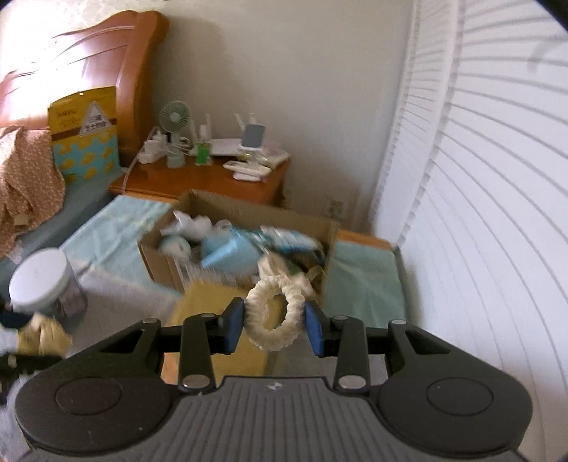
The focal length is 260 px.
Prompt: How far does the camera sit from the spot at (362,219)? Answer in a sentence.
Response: I'd estimate 39.3 inches.

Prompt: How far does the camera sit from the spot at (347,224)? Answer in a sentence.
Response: I'd estimate 41.1 inches.

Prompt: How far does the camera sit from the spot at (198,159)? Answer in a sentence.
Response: I'd estimate 30.6 inches.

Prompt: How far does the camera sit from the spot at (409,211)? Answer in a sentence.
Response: I'd estimate 16.8 inches.

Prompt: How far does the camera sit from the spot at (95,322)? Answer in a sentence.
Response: I'd estimate 10.4 inches.

